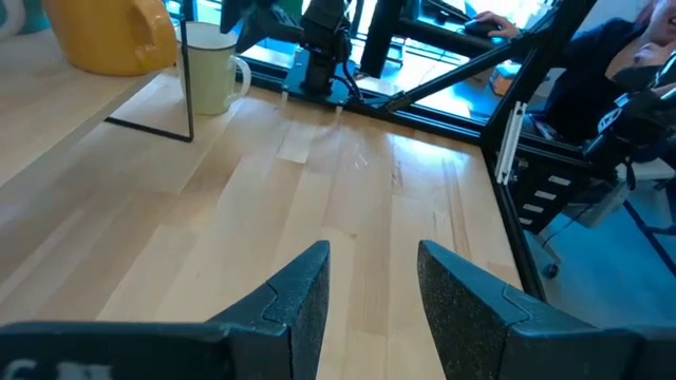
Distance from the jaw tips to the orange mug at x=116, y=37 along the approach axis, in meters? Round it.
0.25 meters.

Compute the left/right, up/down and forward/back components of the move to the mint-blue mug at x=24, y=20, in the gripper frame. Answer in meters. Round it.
Left 0.30 meters, up 0.10 meters and forward 0.25 meters.

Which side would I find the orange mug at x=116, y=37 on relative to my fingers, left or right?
Left.

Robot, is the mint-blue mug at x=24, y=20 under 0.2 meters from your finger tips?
No.

